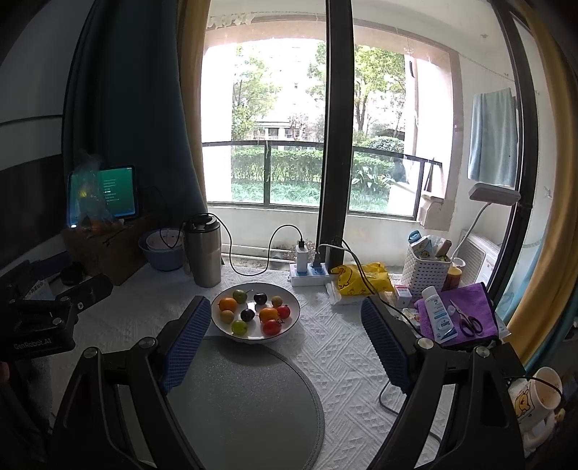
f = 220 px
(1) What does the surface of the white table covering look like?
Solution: It has a fine, textured pattern all over it.
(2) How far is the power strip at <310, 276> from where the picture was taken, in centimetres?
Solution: 54.5
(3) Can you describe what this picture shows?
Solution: Black gripper jaws are in front of a white-covered table holding a plate of assorted fruit, a flask, cables and household items, with large windows and curtains behind.
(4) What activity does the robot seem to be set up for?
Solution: Possibly handling the fruit on the table
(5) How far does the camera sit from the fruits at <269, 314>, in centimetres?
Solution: 40.0
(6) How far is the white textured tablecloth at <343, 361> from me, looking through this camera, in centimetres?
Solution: 32.7
